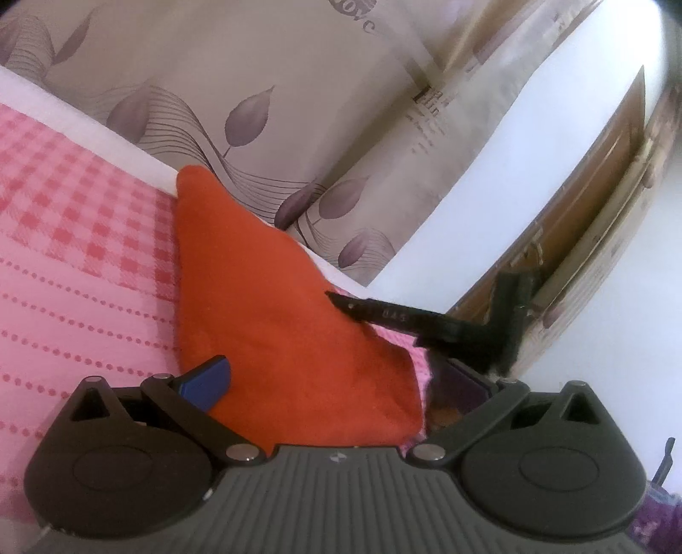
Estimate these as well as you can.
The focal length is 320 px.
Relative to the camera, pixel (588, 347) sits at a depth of 131.9 cm.
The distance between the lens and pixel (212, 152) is 37.4 cm.
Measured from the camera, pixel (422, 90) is 43.6 cm away.
